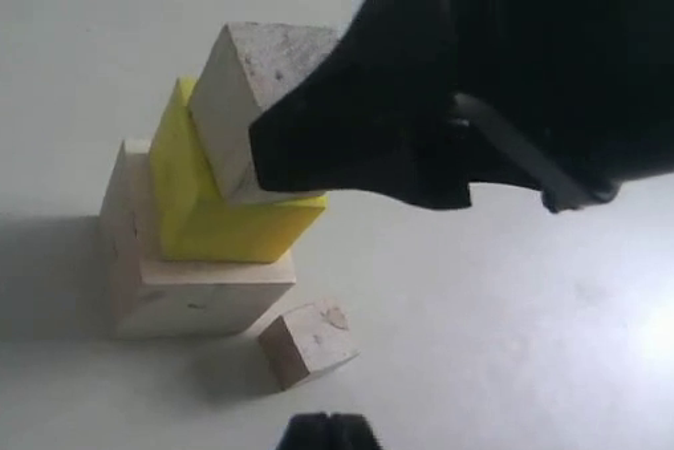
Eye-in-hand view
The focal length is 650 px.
Could a parallel gripper set to 2.4 cm close around the small wood cube at x=308, y=341? (yes/no)
Answer: No.
How far off is the small wood cube at x=308, y=341 from the yellow cube at x=202, y=228 (centimeters)?
Answer: 11.5 cm.
